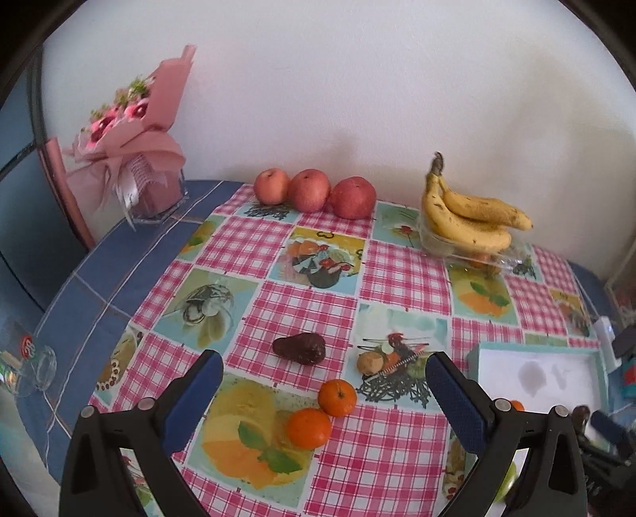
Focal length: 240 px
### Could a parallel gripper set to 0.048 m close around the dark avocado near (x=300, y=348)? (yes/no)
yes

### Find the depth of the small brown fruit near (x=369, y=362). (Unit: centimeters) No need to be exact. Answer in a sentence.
The small brown fruit near (x=369, y=362) is at a depth of 23 cm.

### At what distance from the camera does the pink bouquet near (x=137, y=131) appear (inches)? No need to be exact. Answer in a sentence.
The range from the camera to the pink bouquet near (x=137, y=131) is 9 in.

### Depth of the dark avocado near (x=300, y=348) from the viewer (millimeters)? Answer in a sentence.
Measured from the camera, the dark avocado near (x=300, y=348) is 233 mm away.

